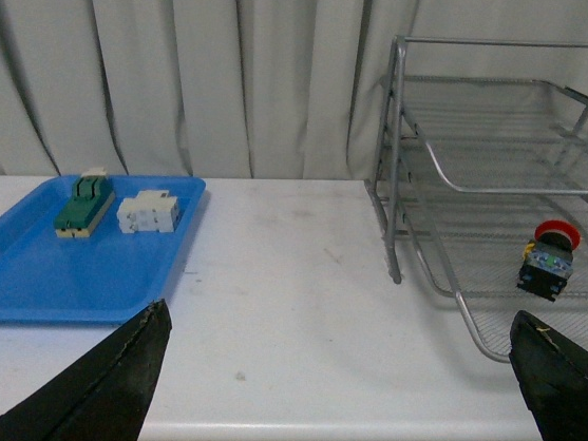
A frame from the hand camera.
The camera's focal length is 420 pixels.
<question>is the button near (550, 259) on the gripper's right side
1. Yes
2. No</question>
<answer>1. Yes</answer>
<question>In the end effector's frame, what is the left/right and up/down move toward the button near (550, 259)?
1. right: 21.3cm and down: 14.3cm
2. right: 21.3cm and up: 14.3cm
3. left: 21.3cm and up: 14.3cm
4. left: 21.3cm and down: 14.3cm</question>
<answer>1. right: 21.3cm and down: 14.3cm</answer>
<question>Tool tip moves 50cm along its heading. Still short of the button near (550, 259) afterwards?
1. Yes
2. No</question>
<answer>2. No</answer>
